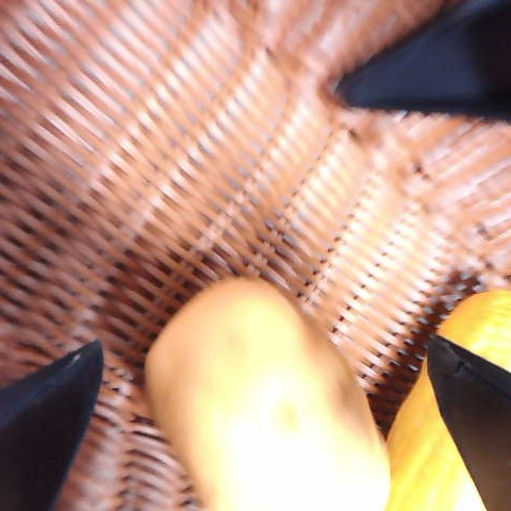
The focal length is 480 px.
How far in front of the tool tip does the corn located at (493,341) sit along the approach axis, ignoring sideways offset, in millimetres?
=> 46 millimetres
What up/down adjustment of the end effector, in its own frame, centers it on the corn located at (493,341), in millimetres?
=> 23 millimetres down
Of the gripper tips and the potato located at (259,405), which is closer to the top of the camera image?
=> The gripper tips
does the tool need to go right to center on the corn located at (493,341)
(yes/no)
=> Yes
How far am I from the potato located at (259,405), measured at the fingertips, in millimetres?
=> 15 millimetres
